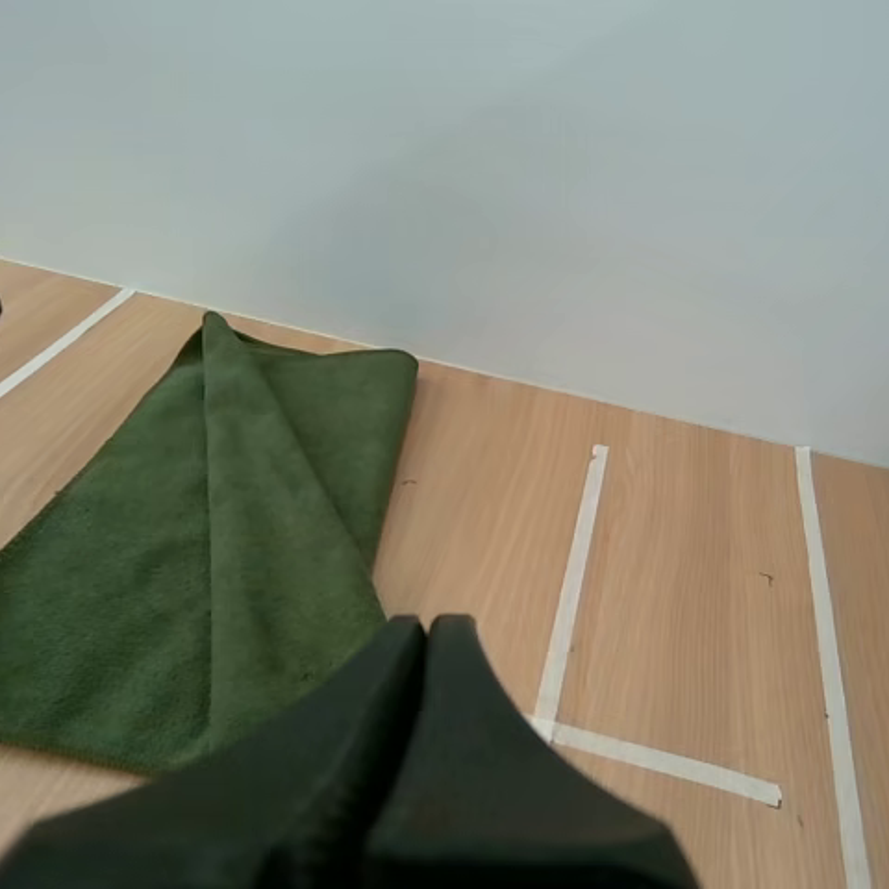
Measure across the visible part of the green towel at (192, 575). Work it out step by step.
True size ≈ 35.6 cm
Endpoints: (30, 747), (404, 353)
Apparent size = √((404 - 30)² + (747 - 353)²) = 543 px
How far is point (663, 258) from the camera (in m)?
0.519
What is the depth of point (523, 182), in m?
0.505
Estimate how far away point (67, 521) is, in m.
0.437
